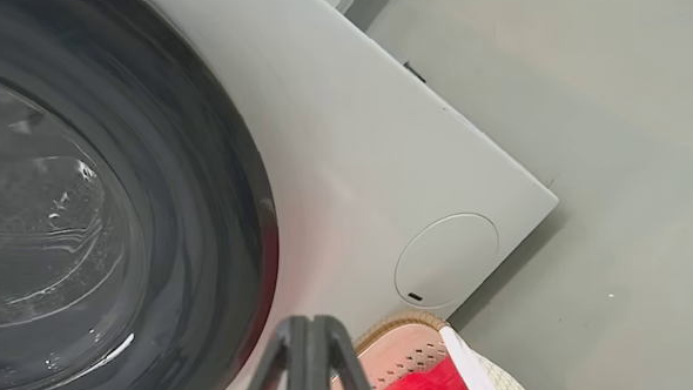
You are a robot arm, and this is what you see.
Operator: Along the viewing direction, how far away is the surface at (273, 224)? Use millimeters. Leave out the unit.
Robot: 472
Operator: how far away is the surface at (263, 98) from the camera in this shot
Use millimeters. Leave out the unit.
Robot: 455
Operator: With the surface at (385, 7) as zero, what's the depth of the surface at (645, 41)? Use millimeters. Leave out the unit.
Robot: -559
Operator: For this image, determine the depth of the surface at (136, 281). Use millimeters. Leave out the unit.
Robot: 481
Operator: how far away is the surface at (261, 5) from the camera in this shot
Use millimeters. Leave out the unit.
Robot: 434
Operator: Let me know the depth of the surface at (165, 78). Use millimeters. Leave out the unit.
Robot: 403
